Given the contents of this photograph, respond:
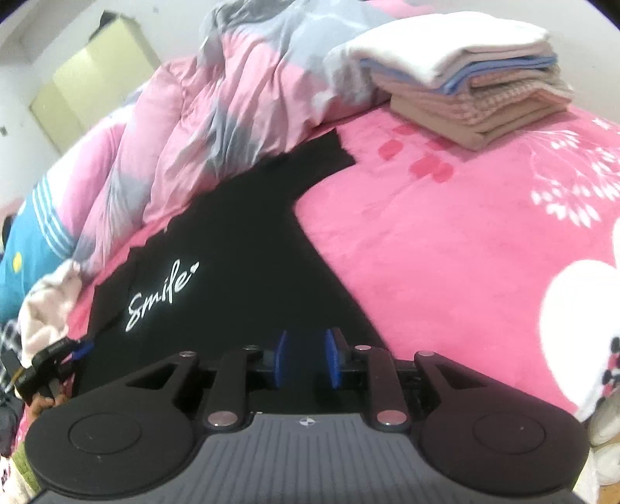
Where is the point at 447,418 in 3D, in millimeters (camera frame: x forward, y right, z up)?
(53, 31, -34)

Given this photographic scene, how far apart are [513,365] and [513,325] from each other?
2.8 centimetres

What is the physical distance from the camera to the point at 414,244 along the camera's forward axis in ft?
0.792

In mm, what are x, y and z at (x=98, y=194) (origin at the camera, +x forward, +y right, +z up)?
(630, -583, 200)

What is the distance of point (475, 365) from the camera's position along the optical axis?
151mm

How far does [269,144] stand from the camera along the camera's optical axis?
515mm

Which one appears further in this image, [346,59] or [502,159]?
[346,59]

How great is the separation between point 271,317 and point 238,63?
55.1 cm

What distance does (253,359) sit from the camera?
0.096 meters

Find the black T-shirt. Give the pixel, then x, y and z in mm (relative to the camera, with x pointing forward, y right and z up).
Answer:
(247, 271), at (317, -67, -6)

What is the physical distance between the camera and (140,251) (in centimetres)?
53.8

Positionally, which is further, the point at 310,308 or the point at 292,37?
the point at 292,37

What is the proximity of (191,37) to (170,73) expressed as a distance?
1849mm

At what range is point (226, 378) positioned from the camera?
7.6cm

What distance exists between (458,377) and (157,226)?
25.80 inches

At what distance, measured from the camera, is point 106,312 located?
44.1 centimetres

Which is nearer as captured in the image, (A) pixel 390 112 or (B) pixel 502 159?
(B) pixel 502 159

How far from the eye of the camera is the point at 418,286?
21.0 centimetres
